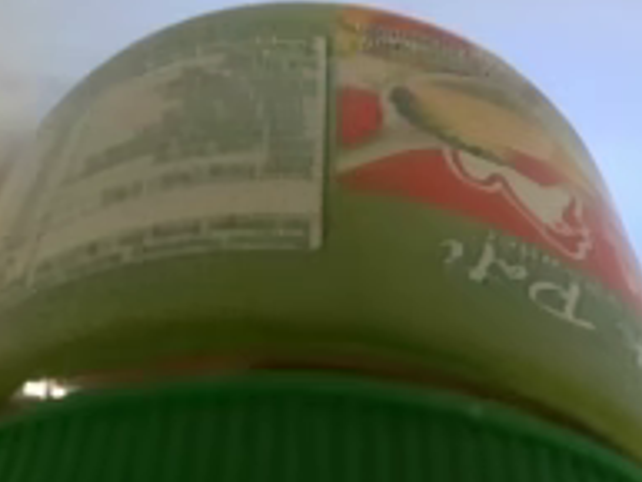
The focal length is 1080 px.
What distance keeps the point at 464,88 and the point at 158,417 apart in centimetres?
5.2

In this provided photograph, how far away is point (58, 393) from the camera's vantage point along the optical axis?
6.7cm

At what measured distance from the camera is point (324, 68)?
0.332 feet

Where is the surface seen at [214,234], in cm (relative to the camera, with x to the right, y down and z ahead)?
(-0.8, 0.0, 7.8)

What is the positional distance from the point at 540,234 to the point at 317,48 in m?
0.03

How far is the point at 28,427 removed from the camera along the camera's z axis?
0.215ft

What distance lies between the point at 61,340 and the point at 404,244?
25 mm

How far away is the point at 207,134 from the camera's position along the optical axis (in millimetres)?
92

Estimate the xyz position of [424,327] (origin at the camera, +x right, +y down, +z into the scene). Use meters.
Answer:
(0.007, 0.006, 0.071)

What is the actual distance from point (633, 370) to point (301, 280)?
25 millimetres

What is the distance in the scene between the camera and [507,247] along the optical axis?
83 mm

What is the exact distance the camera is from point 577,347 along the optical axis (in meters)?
0.08

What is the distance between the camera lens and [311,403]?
64 millimetres

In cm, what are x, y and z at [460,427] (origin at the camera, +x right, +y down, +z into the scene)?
(0.8, 1.1, 6.5)

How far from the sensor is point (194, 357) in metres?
0.07

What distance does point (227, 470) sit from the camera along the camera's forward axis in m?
0.06

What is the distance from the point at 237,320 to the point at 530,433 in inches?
0.77
